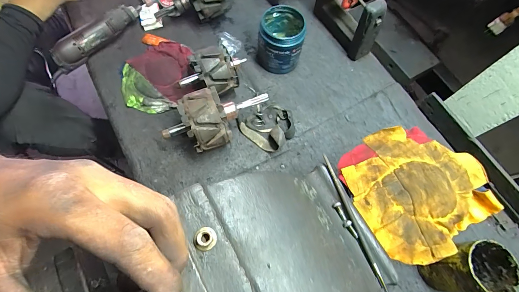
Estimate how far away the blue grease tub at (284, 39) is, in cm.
56.2
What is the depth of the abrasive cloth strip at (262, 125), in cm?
53.2
